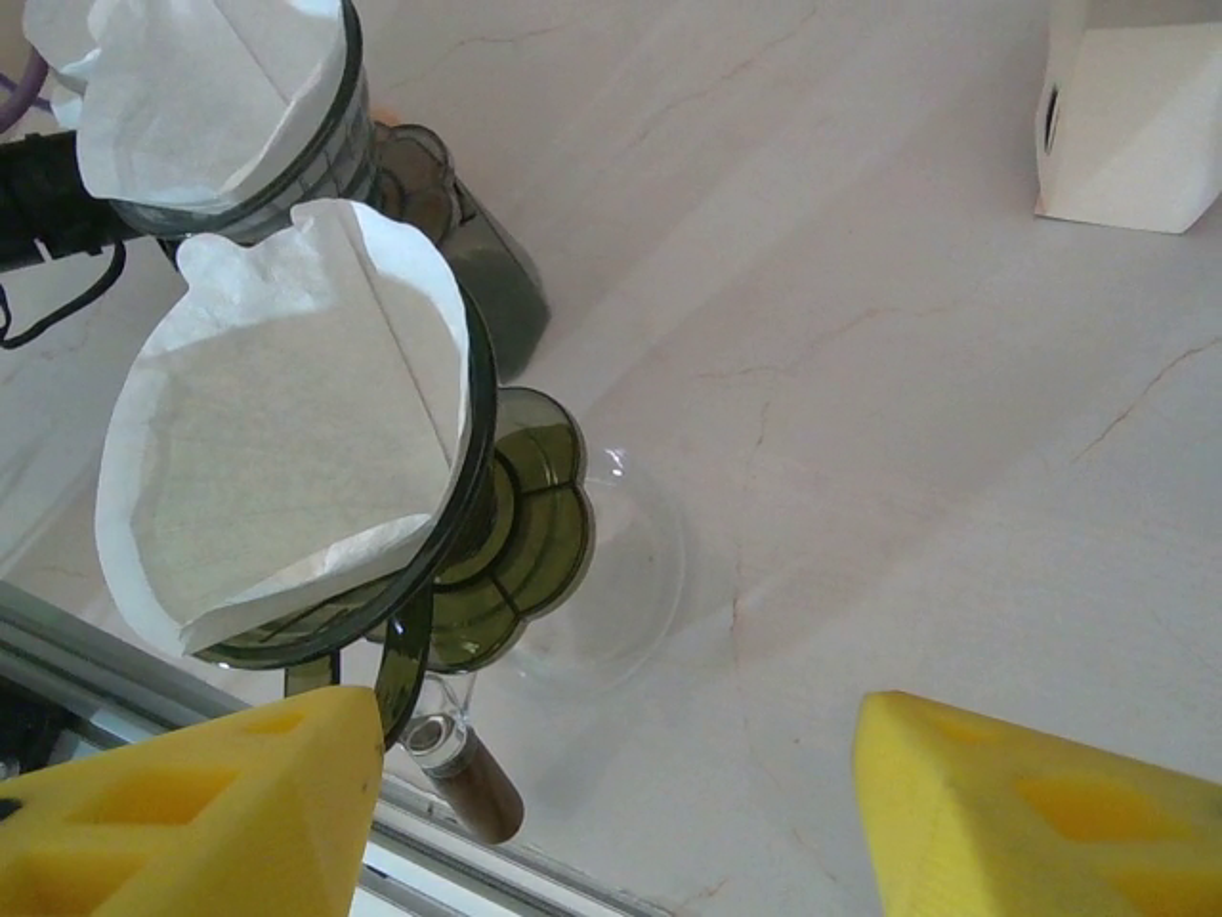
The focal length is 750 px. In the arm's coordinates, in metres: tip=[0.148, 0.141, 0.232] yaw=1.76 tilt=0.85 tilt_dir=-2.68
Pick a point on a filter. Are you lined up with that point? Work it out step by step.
Filter: at (287, 447)
Spot straight below the gripper: (781, 727)
Gap right in the image: about -0.112 m
Gap up in the image: about 0.070 m
Image right, in the arm's axes = (cos(yaw), sin(yaw)) = (cos(1.76), sin(1.76)) = (-0.188, 0.982)
Image up, in the arm's axes = (-sin(yaw), cos(yaw)) = (-0.982, -0.188)
Move = gap right * image right + gap up * image up = -0.112 * (-0.188, 0.982) + 0.070 * (-0.982, -0.188) = (-0.048, -0.123) m
Target = tip + move = (0.148, 0.141) + (-0.048, -0.123) = (0.100, 0.018) m
Length of the move = sqrt((-0.048)^2 + (-0.123)^2) = 0.132 m
Lined up (within 0.02 m)? 0.132 >= 0.02, so no
